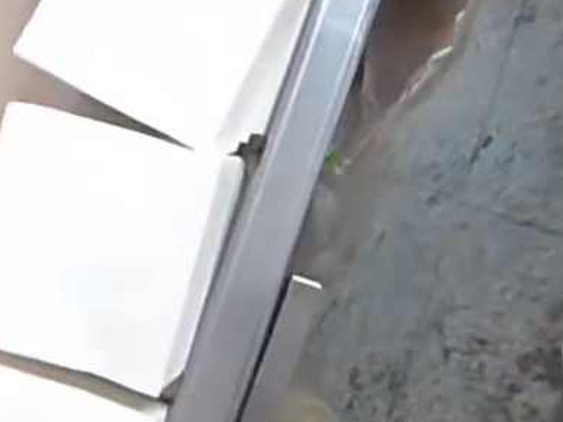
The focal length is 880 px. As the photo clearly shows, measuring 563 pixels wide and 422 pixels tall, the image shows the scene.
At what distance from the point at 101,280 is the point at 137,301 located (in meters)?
0.02

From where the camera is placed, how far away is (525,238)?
1.49 metres

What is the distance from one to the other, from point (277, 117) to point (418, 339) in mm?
1049

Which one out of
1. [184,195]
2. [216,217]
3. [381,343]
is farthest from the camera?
[381,343]

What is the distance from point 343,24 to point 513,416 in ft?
3.69

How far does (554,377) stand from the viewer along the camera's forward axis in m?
1.46

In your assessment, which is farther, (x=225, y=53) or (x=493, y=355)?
(x=493, y=355)

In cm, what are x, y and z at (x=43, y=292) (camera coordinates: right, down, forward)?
(-11.5, 3.9, 42.3)

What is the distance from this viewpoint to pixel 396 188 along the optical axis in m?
1.48

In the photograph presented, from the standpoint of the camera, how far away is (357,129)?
71.5cm

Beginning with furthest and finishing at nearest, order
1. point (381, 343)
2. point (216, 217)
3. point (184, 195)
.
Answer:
point (381, 343) > point (216, 217) > point (184, 195)

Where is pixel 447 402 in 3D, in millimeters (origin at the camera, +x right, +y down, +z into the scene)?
(277, 319, 1464)

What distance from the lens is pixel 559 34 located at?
1473mm

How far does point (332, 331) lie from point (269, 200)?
1005 millimetres

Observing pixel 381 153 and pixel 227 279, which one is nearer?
pixel 227 279

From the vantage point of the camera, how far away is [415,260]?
147.9 centimetres

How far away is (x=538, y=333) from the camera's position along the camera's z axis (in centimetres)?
147.7

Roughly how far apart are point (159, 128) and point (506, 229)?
114.4 centimetres

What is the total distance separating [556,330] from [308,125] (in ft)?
3.70

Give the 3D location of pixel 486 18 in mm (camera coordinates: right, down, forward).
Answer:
(338, -318, 1496)

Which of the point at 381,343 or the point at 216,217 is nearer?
the point at 216,217

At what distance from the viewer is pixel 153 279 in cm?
42.2

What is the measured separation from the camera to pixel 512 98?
1.51 m
